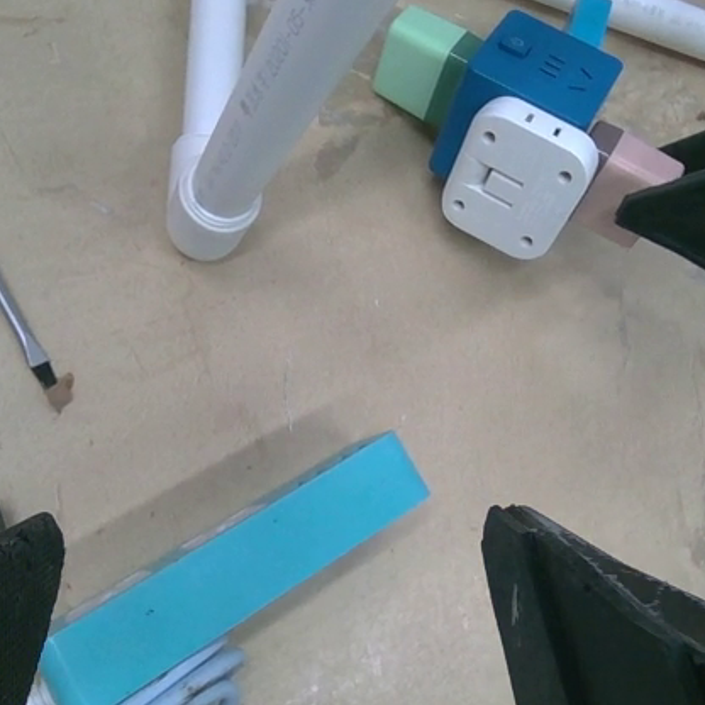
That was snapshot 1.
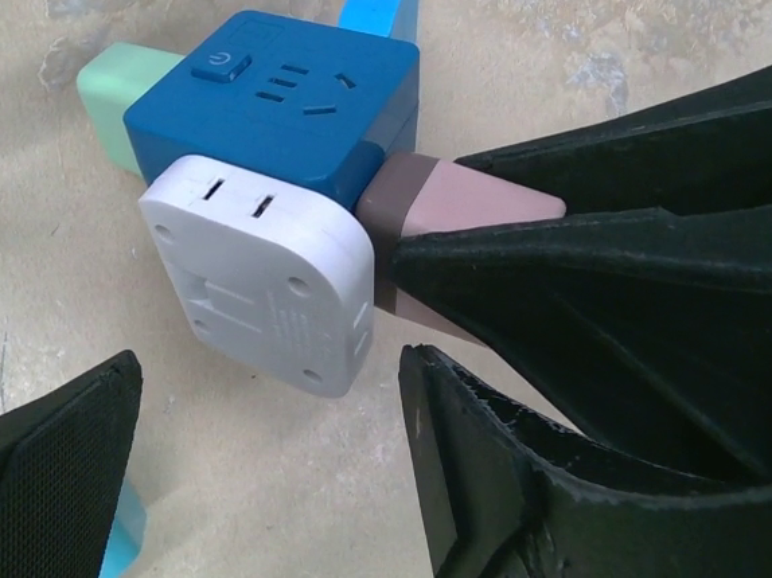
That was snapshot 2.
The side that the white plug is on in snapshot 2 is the left.
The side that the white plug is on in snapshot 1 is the right.
